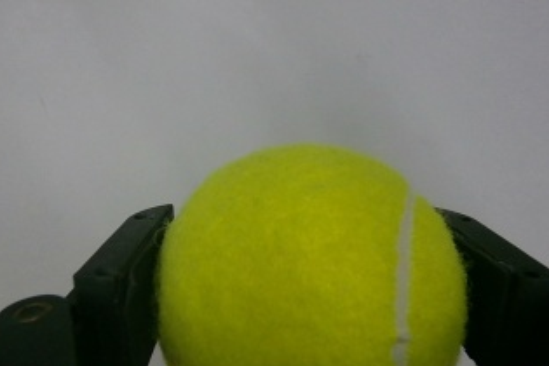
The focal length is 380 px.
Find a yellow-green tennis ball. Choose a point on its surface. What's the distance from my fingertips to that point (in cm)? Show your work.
Where the fingertips would meet: pixel (295, 230), depth: about 11.2 cm
Yellow-green tennis ball: pixel (314, 311), depth: about 5.9 cm
Forward = object depth - fingertip depth = 5.9 - 11.2 = -5.3 cm
Right of the fingertips: about -0.1 cm
Down from the fingertips: about 0.9 cm
Total distance = sqrt(forward^2 + right^2 + down^2) = sqrt((-5.3)^2 + (-0.1)^2 + 0.9^2) = 5.4 cm
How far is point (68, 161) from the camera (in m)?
0.175
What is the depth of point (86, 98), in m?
0.180
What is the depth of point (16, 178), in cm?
17.1
